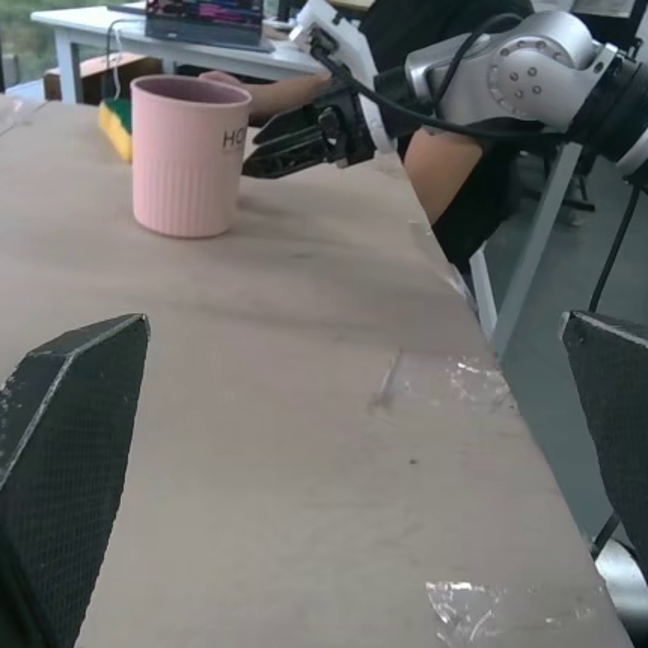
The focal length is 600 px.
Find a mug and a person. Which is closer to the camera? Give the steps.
Mug: pixel (190, 152), depth ≈ 36.4 cm
Person: pixel (439, 24), depth ≈ 87.1 cm
Compare the depths: 36.4 < 87.1
Closer: mug
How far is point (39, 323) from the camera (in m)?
0.300
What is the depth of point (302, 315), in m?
0.340
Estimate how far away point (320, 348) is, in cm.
31.5
